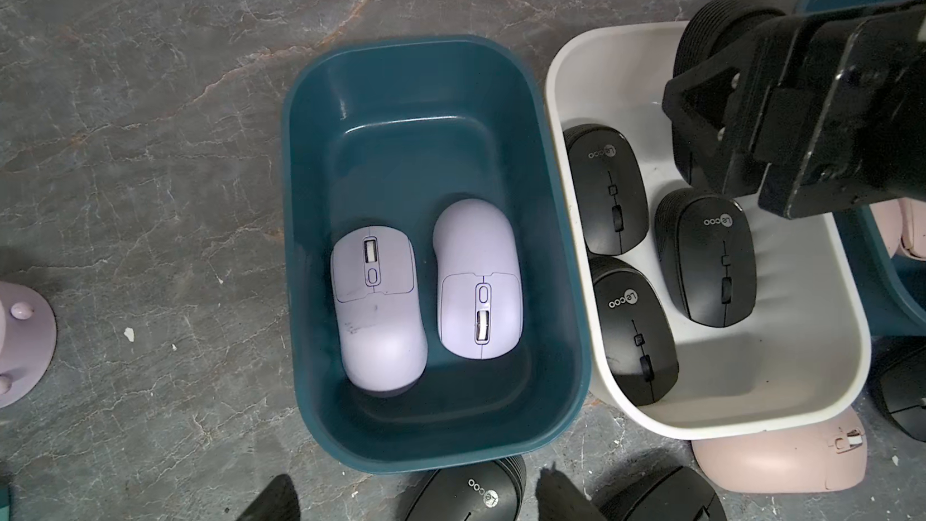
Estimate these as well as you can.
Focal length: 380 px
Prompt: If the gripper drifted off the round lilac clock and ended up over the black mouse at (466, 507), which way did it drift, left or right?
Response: right

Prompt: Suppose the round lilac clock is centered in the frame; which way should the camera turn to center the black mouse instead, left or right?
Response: right

